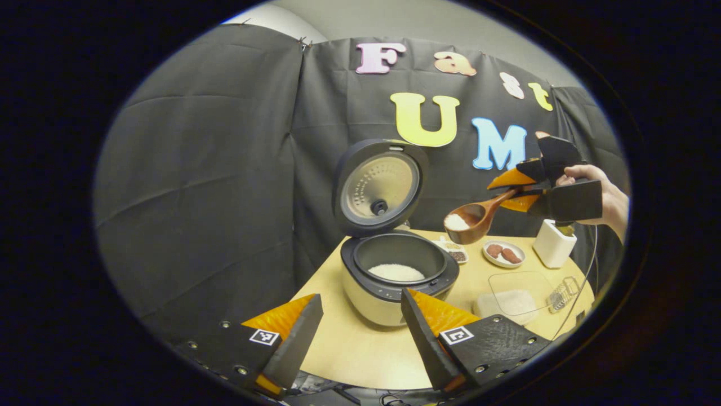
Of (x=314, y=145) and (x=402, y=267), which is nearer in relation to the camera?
(x=402, y=267)

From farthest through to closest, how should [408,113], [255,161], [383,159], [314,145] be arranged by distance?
[314,145] > [408,113] > [255,161] > [383,159]

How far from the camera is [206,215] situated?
0.505 meters

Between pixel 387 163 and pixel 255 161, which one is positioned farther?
pixel 255 161

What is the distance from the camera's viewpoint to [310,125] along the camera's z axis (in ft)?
2.733

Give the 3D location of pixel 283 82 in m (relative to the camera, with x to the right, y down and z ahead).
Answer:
(-0.429, -0.783, 0.681)

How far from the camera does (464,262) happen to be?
0.576m

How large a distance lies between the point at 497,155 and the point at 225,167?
1.309 metres

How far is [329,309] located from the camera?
0.384m

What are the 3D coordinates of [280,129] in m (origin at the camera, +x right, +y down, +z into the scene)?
(-0.408, -0.451, 0.765)

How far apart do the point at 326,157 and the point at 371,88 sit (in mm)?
504

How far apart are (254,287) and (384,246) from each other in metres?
0.705

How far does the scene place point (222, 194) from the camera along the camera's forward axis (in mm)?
565

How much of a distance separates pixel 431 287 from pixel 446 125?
0.842 metres

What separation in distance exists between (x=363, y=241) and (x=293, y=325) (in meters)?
0.369

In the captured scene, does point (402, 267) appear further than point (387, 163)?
Yes

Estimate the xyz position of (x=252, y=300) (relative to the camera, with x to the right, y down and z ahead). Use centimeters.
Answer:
(-54.8, 53.0, 67.1)

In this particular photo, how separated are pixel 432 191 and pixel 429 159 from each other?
18.8 cm

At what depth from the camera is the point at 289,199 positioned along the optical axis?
88.7 centimetres

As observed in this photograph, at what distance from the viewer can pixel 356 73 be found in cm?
74.4

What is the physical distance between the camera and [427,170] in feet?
1.430

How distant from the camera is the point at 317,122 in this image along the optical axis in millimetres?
826

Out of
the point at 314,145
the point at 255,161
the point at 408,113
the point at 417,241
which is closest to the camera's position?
the point at 417,241
